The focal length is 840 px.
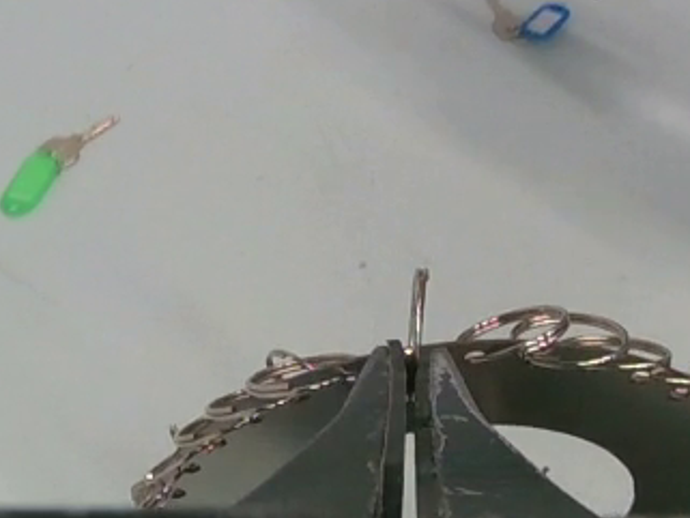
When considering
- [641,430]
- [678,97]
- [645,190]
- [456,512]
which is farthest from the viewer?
[678,97]

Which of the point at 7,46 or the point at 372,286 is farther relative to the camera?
the point at 7,46

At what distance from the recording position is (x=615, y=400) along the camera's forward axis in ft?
0.586

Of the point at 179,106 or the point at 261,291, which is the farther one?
the point at 179,106

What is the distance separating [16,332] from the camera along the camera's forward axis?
450mm

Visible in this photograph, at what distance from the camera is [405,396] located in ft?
0.401

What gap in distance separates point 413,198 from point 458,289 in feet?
0.218

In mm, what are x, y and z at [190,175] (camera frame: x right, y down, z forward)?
(-91, -50, 508)

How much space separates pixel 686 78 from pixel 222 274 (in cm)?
33.3

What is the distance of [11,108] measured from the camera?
542 mm

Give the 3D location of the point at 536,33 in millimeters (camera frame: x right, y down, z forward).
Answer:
(132, -156, 570)

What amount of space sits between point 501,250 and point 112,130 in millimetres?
249

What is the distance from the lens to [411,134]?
1.713ft

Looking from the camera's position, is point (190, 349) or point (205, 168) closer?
point (190, 349)

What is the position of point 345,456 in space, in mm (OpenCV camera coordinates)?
(0, 22, 96)

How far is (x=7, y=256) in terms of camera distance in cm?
47.8

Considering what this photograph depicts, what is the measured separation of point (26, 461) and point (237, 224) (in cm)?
16.5

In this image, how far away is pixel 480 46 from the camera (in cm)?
56.6

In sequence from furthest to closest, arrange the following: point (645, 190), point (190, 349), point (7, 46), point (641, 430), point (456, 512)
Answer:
point (7, 46) → point (645, 190) → point (190, 349) → point (641, 430) → point (456, 512)

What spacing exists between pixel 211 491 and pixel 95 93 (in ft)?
1.363

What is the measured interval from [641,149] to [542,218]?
8.8 centimetres

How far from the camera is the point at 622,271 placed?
1.509 ft

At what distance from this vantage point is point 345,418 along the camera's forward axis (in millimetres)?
109
